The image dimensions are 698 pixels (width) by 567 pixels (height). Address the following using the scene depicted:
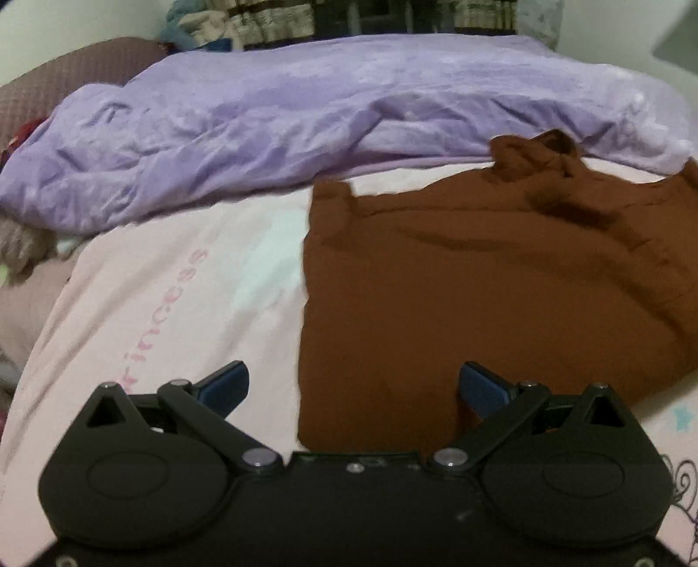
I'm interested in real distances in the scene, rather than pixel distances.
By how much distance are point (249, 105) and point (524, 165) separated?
17.75 inches

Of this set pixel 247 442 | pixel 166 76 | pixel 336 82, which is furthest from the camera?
pixel 166 76

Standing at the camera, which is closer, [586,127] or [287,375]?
[287,375]

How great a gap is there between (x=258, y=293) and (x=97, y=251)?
30.5cm

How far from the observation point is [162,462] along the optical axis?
0.169ft

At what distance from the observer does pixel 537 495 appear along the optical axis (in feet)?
0.144

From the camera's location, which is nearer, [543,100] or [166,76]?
[543,100]

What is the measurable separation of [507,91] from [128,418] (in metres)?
0.553

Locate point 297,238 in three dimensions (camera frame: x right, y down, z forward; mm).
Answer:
(-58, -50, 326)

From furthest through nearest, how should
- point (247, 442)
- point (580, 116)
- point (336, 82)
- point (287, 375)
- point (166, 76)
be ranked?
point (166, 76), point (336, 82), point (580, 116), point (287, 375), point (247, 442)

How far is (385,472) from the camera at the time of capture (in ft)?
0.186

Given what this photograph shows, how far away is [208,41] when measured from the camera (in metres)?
1.441

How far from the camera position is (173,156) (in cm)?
38.3

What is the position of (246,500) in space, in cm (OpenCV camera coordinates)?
(-1.9, 3.8, 4.7)

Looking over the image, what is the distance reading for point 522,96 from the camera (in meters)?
0.382

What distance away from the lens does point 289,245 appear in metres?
0.321

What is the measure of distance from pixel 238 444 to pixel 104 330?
32.5 centimetres

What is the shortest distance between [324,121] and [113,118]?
496 millimetres

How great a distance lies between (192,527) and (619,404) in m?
0.109

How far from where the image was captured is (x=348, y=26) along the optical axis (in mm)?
2392

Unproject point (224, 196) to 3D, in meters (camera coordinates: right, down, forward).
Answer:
(-0.167, -0.117, 0.386)

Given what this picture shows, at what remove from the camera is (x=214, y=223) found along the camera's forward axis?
14.12 inches

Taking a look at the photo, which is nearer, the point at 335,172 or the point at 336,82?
the point at 335,172
